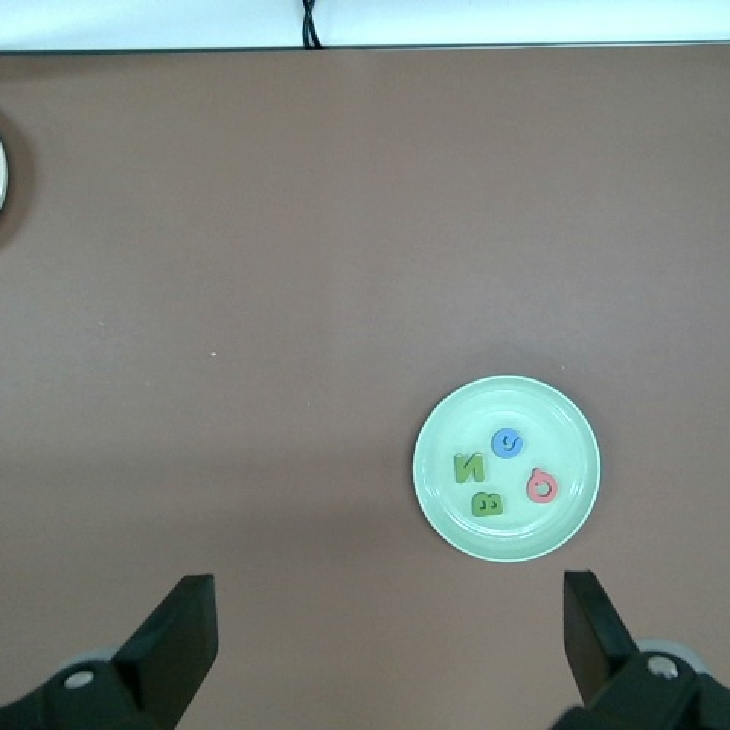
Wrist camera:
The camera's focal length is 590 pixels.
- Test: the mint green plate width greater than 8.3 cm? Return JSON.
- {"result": true}
